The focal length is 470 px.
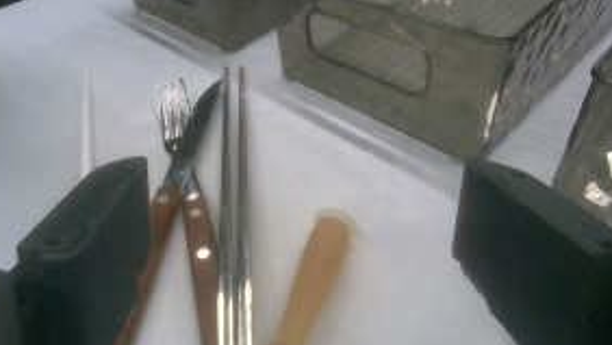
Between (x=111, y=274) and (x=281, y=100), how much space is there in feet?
0.824

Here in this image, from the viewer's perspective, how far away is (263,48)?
367 mm

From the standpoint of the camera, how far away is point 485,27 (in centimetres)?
36.6

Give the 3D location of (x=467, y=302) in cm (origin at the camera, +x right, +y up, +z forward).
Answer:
(6.7, -5.5, 20.8)

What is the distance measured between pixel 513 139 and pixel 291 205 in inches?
5.18

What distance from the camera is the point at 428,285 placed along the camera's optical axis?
214 mm

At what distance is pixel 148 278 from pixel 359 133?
0.147 metres

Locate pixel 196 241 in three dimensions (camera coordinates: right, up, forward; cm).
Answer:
(-5.3, -3.3, 22.3)

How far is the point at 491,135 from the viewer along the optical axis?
0.832ft

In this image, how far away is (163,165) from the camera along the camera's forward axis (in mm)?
277

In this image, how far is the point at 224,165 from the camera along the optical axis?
268mm

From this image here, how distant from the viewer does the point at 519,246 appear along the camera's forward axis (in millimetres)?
85

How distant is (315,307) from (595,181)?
0.129 m

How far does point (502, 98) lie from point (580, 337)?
0.600ft

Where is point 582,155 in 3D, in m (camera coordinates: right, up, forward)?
(0.115, 0.008, 0.209)

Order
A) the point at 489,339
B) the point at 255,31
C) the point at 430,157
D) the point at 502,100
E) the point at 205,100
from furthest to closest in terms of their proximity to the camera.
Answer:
the point at 255,31, the point at 205,100, the point at 430,157, the point at 502,100, the point at 489,339

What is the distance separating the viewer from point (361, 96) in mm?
290

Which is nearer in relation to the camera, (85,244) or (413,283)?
(85,244)

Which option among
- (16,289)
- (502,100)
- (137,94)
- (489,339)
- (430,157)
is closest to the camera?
(16,289)

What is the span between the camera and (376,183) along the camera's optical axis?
0.850 ft

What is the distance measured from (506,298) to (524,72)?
185mm

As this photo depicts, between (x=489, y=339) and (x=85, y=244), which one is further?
(x=489, y=339)

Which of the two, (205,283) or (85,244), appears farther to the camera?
(205,283)
